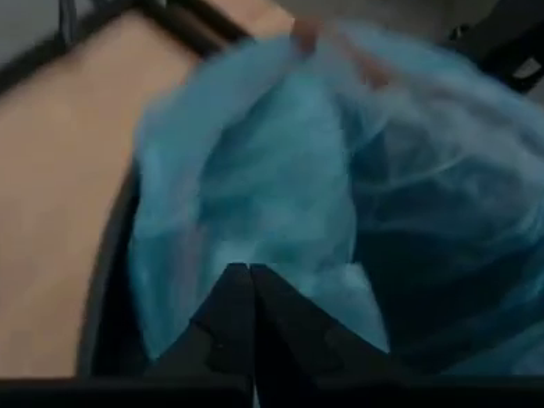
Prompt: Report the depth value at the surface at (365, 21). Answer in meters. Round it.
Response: 2.24 m

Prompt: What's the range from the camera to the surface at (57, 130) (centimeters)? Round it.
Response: 45 cm

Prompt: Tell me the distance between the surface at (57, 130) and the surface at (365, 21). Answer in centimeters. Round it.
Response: 207 cm

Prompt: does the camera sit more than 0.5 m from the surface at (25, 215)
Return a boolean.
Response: false

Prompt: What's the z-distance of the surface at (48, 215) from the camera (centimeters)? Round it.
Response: 41 cm

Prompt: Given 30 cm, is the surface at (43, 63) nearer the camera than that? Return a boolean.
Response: false

